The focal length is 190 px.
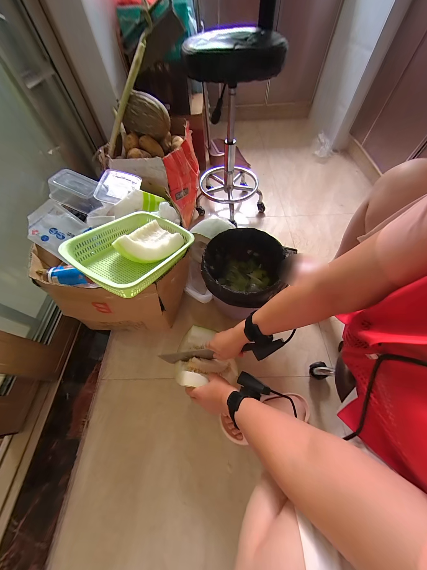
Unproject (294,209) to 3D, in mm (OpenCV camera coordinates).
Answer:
(474, -440, 1096)

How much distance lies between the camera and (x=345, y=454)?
0.221 meters

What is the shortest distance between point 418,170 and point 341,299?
0.362 meters

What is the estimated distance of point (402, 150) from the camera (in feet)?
3.973

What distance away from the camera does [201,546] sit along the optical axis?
1.440ft

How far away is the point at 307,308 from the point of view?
34.2 centimetres

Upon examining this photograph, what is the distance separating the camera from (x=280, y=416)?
1.040ft

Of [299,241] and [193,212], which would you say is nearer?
[299,241]

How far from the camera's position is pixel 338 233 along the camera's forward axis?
3.153 feet

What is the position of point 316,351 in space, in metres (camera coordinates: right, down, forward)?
(0.374, 0.241, 0.680)

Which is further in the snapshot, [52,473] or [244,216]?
[244,216]

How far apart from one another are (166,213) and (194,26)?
111.0 cm

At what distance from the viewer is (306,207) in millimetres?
1108

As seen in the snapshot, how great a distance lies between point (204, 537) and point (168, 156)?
1114 millimetres

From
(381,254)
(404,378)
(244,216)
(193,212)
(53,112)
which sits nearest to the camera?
(404,378)

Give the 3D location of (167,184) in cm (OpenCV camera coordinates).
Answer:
(-18.4, -40.1, 75.3)

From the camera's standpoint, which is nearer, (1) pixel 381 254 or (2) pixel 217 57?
(1) pixel 381 254

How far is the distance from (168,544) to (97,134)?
1.464m

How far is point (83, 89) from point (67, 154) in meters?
0.282

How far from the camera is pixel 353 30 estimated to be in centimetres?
113.8

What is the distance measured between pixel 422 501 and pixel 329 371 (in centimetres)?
41.2

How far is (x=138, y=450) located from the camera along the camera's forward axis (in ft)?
1.805

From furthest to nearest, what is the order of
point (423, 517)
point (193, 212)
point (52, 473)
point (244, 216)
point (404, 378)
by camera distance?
1. point (244, 216)
2. point (193, 212)
3. point (52, 473)
4. point (404, 378)
5. point (423, 517)
